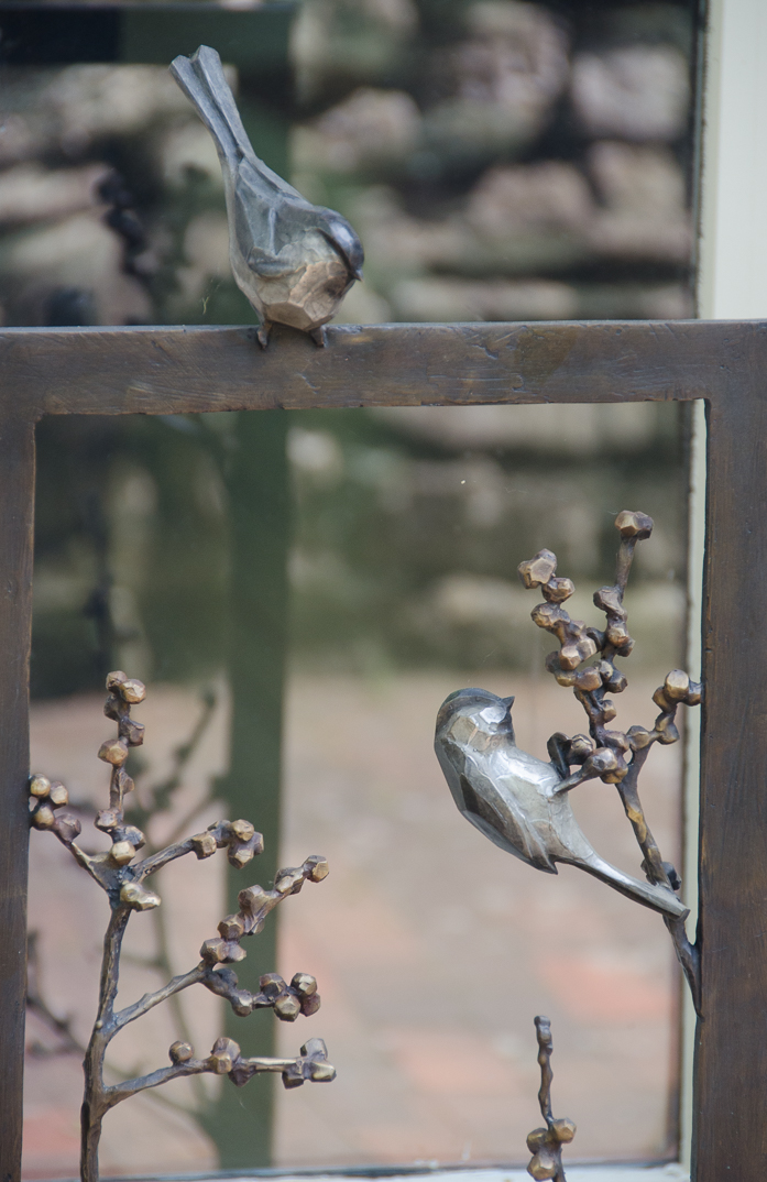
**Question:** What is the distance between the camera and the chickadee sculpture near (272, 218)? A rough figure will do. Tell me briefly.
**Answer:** Seen from the camera, the chickadee sculpture near (272, 218) lies at a depth of 57cm.

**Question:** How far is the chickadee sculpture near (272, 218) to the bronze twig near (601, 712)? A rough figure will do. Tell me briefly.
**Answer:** From the chickadee sculpture near (272, 218) to the bronze twig near (601, 712) it is 23cm.

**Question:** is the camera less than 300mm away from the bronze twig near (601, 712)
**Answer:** nope

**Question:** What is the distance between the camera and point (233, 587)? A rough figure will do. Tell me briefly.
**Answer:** The camera sees point (233, 587) at a depth of 74cm.

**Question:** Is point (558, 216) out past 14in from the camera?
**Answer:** yep

